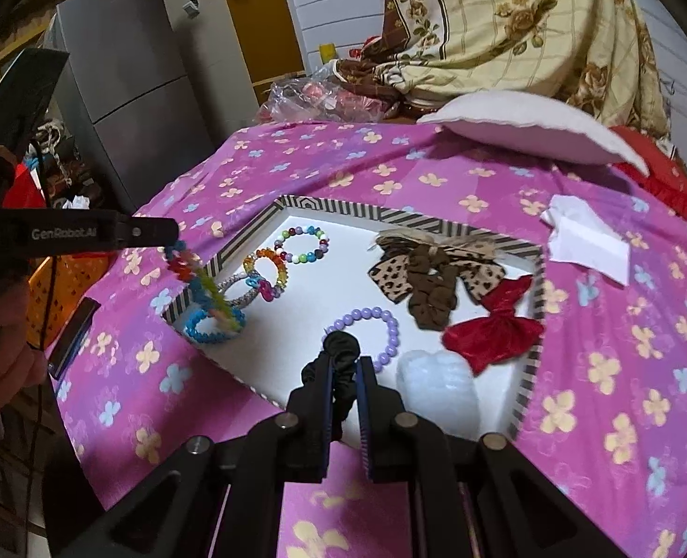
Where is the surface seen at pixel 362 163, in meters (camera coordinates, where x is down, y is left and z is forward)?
(-0.194, -0.032, 0.455)

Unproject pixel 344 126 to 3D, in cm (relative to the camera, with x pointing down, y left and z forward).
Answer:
(-40.5, -0.4, 68.4)

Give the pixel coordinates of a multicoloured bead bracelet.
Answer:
[198, 281]

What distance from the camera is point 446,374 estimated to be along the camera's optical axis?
167 millimetres

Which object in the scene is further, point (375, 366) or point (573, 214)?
point (573, 214)

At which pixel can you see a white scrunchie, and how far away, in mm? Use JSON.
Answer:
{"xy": [439, 382], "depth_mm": 163}

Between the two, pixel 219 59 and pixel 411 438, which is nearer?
pixel 411 438

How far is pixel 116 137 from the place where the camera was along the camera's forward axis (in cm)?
80.9

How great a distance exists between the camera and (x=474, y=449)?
0.218 ft

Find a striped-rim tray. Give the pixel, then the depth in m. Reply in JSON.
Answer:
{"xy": [353, 206], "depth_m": 0.331}

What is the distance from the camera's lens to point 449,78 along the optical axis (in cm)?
62.3

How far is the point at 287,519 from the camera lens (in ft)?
0.488

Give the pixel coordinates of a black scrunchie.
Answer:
(341, 345)

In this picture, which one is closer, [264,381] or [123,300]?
[264,381]

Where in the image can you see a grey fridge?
(128, 78)

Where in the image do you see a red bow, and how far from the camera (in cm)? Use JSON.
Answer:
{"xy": [493, 331], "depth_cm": 20.2}

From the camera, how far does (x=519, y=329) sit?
7.39 inches

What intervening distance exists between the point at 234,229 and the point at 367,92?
0.640 meters

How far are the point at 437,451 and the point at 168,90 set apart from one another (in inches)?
60.75

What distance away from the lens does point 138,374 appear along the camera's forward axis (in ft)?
0.841

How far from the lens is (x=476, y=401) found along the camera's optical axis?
0.508 ft

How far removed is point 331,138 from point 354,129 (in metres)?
0.077

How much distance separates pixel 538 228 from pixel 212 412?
420 millimetres
